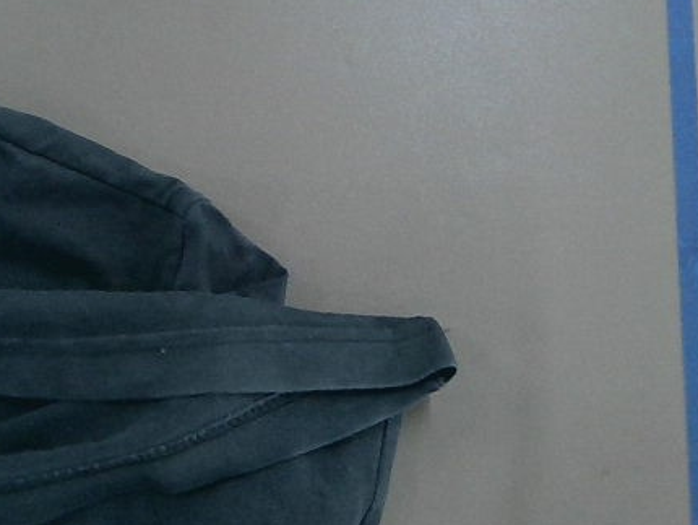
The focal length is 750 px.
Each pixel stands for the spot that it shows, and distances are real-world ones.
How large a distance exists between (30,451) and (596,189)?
0.224m

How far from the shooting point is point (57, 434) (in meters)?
0.252

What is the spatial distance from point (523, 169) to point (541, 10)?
65 millimetres

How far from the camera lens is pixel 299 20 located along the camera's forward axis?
0.960ft

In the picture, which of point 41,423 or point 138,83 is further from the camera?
point 138,83

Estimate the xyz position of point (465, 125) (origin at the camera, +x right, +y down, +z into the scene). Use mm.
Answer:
(44, -52, 290)

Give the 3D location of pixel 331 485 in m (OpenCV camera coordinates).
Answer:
(-0.006, 0.075, 0.258)

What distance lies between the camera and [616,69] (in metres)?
0.296

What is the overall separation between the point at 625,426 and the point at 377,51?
167 mm

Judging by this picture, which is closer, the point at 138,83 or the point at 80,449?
the point at 80,449

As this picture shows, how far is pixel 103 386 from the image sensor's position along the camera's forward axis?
253 millimetres

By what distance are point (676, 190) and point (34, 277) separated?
242 mm

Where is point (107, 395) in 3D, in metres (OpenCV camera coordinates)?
(-0.082, 0.045, 0.253)

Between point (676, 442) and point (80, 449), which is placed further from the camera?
point (676, 442)

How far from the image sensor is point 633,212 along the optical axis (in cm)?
28.9

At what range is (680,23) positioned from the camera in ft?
0.980

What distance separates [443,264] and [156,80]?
13.2cm

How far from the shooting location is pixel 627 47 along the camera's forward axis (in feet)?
0.974

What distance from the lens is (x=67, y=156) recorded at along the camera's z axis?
27.2 cm

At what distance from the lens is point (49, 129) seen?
10.75 inches

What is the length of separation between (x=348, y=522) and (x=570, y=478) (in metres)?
0.081
